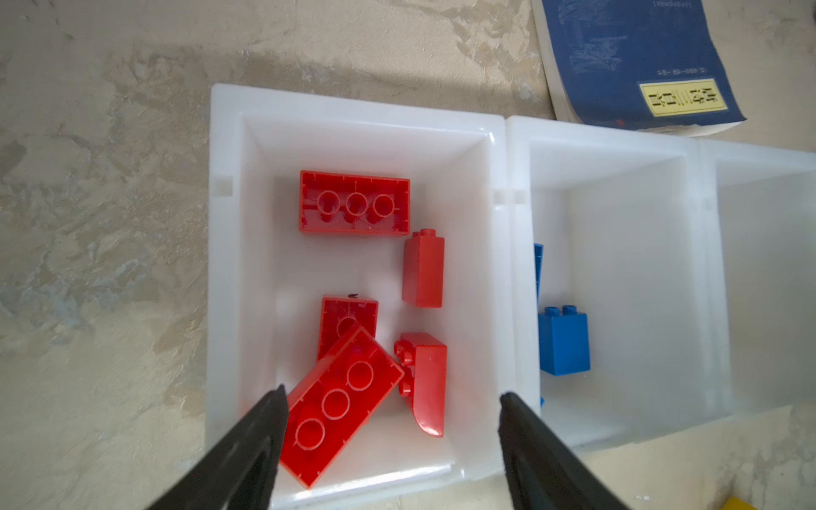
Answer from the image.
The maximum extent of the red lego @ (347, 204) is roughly 64 millimetres.
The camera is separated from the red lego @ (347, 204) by 164 millimetres.
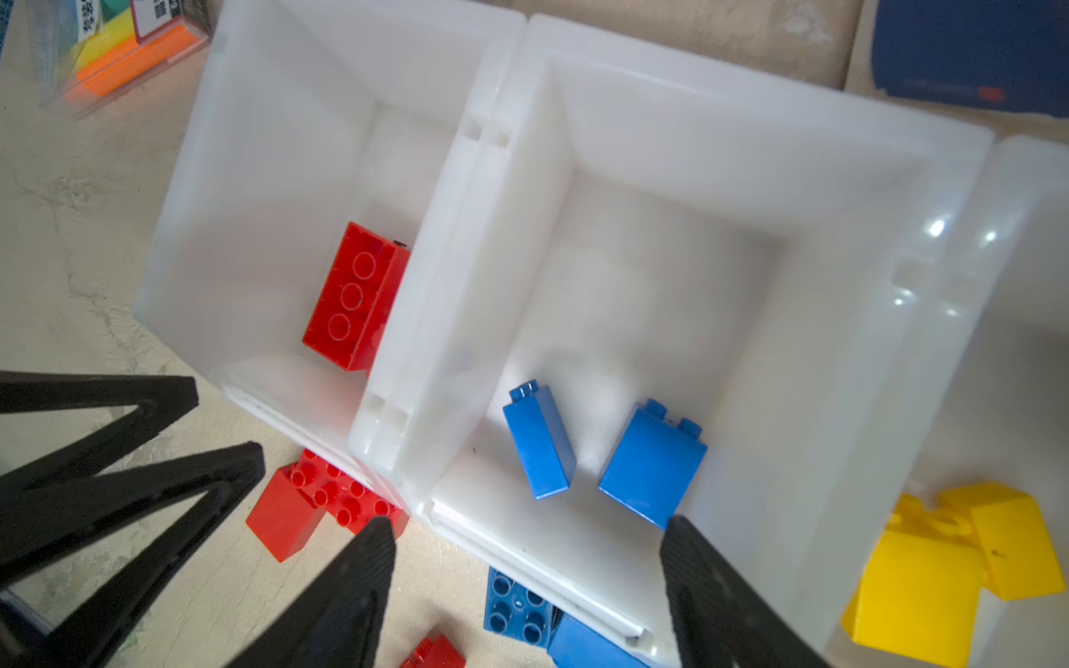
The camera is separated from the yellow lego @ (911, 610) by 125 millimetres.
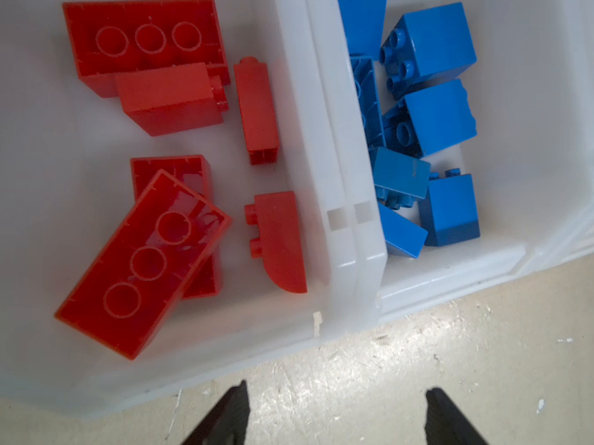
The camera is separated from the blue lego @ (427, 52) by 162 millimetres.
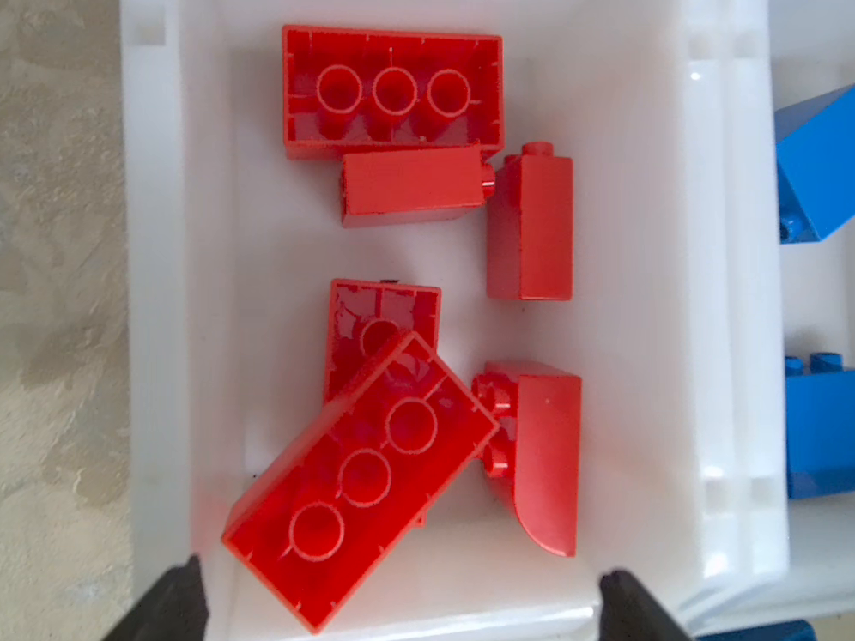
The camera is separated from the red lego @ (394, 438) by 141 millimetres.
